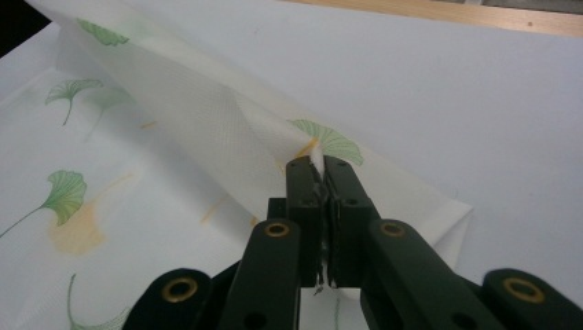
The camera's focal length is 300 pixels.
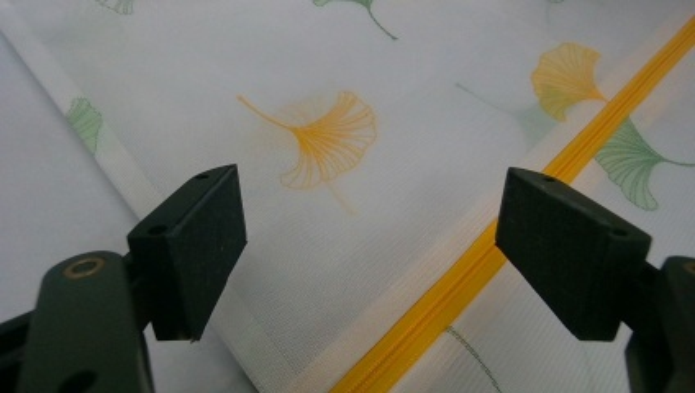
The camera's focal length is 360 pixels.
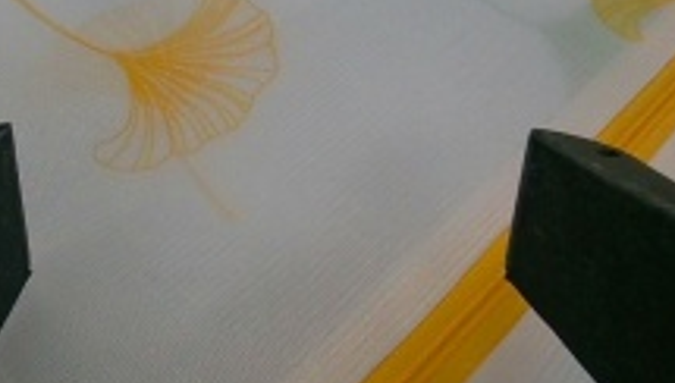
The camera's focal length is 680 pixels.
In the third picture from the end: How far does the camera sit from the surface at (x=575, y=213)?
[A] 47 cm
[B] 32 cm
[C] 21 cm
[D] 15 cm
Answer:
[D]
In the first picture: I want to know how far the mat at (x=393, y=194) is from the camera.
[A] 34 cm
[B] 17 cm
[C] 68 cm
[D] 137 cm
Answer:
[B]
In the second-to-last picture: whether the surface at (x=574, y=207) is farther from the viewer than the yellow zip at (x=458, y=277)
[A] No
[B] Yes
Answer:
[A]
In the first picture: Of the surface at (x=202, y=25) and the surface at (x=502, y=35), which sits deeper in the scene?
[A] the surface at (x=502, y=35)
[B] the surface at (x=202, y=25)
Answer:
[B]
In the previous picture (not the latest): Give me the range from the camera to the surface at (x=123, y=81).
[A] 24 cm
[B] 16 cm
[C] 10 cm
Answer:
[B]
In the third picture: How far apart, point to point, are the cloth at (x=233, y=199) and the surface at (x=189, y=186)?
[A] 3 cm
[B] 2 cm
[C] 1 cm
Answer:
[C]
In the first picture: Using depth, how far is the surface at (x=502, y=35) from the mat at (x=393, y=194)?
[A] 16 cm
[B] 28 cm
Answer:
[A]
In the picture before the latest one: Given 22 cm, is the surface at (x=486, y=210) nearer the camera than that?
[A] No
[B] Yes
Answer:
[B]
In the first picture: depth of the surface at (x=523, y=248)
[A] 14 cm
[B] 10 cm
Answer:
[A]
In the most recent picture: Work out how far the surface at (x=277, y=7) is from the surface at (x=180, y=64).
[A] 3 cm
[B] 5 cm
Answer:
[A]
